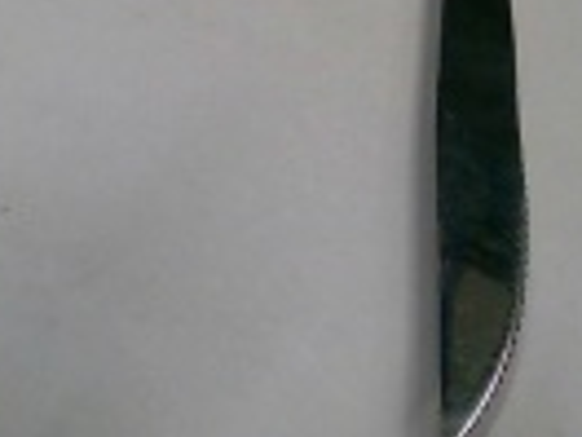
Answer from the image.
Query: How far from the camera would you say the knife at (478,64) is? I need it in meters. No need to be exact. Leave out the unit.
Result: 0.18
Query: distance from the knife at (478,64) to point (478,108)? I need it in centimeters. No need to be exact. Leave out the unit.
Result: 1
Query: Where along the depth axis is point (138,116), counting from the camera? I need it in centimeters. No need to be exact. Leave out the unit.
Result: 16
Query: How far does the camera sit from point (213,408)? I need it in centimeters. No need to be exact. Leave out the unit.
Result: 13
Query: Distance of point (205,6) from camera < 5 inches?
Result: nope
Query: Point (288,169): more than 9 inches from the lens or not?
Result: nope
